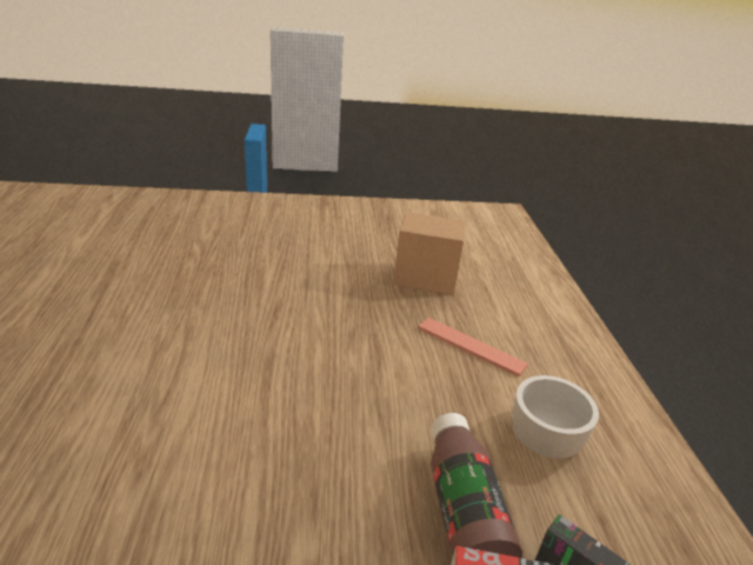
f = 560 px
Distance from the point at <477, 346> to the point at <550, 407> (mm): 103 mm
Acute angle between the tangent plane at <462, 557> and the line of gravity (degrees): 88°
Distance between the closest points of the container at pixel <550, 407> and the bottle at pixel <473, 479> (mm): 48 mm
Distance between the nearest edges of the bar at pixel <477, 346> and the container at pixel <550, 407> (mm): 37 mm
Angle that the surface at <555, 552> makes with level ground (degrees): 90°
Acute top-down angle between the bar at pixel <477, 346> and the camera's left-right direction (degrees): 35°
